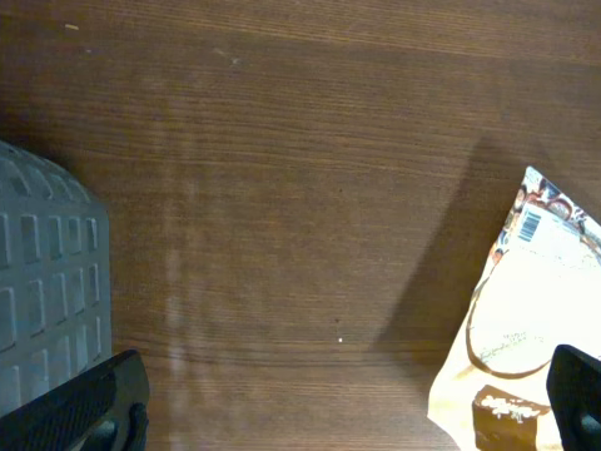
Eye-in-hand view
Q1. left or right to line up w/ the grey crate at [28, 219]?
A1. Left, judging by the image.

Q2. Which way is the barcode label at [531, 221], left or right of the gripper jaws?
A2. Right.

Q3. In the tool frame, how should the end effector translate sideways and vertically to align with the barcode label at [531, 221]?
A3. Shift 0.14 meters to the right and 0.07 meters down.

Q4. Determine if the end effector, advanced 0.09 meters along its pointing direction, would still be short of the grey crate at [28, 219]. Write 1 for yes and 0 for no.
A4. 1

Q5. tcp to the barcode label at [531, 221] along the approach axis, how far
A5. Close to 0.22 meters.

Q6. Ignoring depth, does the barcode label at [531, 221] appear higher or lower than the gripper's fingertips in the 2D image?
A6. In the 2D image, the barcode label at [531, 221] appears higher than the gripper's fingertips.

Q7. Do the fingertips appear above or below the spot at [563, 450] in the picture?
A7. In the picture, the fingertips are above the spot at [563, 450].

